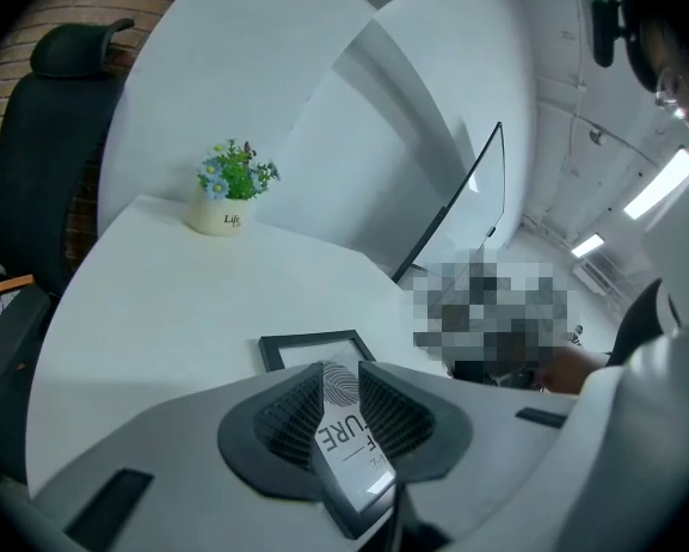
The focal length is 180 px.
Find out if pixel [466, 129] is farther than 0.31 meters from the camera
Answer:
Yes
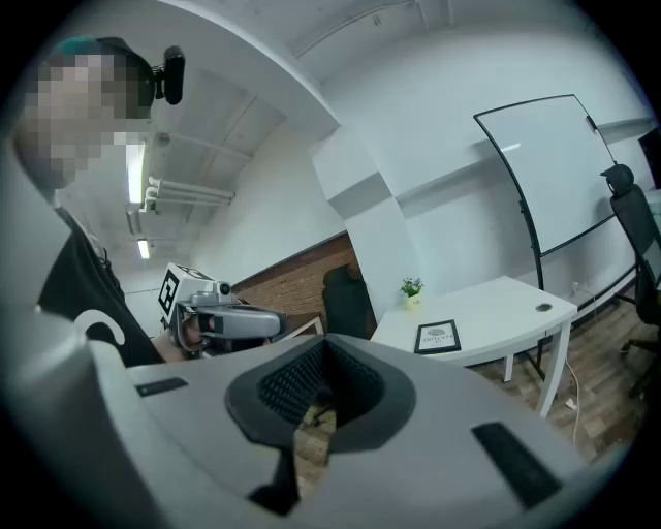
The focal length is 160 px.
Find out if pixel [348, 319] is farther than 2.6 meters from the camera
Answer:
No
